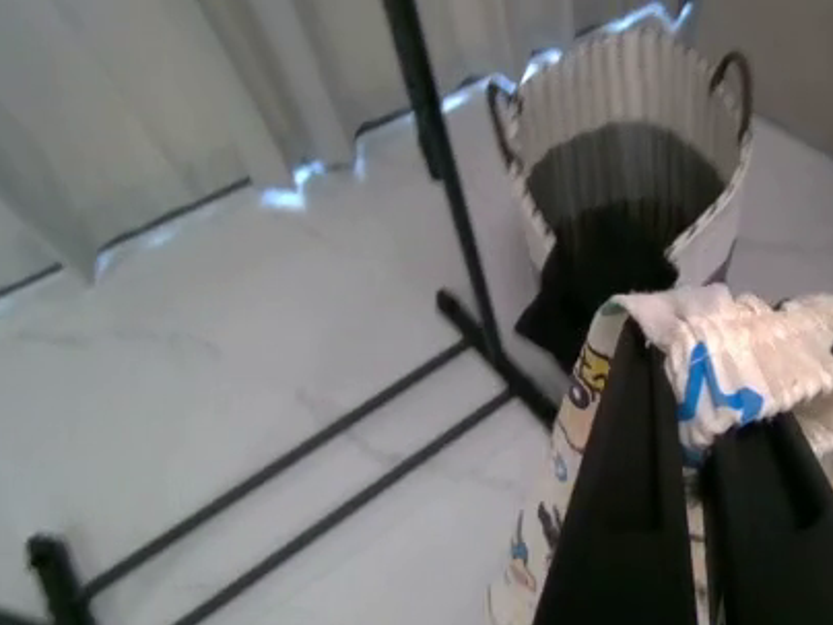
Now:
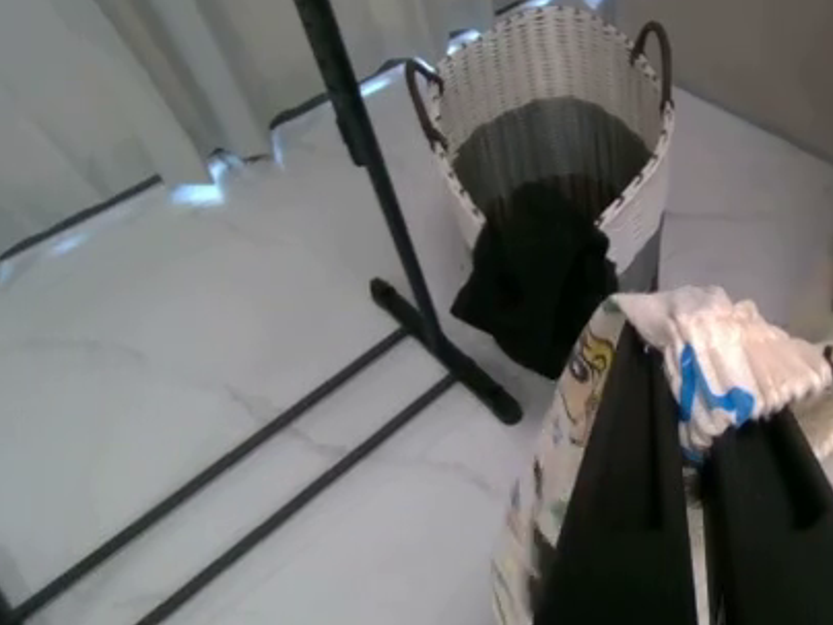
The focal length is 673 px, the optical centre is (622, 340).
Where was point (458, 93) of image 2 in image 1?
[536, 113]
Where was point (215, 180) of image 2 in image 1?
[299, 186]
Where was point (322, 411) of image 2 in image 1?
[382, 417]
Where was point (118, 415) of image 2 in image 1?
[192, 406]
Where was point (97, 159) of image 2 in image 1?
[195, 161]
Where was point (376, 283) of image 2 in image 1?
[442, 294]
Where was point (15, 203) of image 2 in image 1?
[119, 198]
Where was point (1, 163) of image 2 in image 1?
[111, 162]
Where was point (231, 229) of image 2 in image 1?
[311, 235]
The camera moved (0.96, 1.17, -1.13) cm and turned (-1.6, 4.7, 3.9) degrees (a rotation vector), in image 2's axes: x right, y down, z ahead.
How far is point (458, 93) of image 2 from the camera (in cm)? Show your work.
Match in image 1: (536, 113)
Lens distortion: small
Corrected for the turn = (536, 113) rotated by (1.6, -4.7, -3.9) degrees = (462, 97)
Parallax in x = 462 - 458 = 4 px, too small to triangulate
Estimated depth ≈ 100.7 cm
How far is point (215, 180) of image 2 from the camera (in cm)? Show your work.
Match in image 1: (299, 186)
Lens distortion: small
Corrected for the turn = (299, 186) rotated by (1.6, -4.7, -3.9) degrees = (215, 184)
Parallax in y = 184 - 180 = 4 px, too small to triangulate
Estimated depth ≈ 143.4 cm
